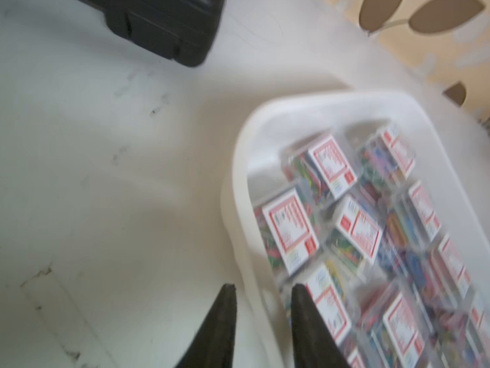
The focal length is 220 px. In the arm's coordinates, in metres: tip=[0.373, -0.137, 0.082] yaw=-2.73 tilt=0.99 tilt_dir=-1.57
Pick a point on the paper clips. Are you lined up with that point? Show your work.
Paper clips: at (290, 231)
Spot straight below the gripper: (264, 295)
Error right in the picture ≈ 0.032 m
Error up in the picture ≈ 0.031 m
Picture right, in the arm's axes = (cos(yaw), sin(yaw)) = (cos(-2.73), sin(-2.73)) = (-0.916, -0.400)
Picture up, in the arm's axes = (-sin(yaw), cos(yaw)) = (0.400, -0.916)
Move = error right · picture right + error up · picture up = 0.032 · (-0.916, -0.400) + 0.031 · (0.400, -0.916) = (-0.017, -0.041) m
New position = tip + move = (0.373, -0.137) + (-0.017, -0.041) = (0.356, -0.178) m
Length of the move = √((-0.017)² + (-0.041)²) = 0.044 m
Lined up (within 0.02 m)? 0.044 ≥ 0.02, so no
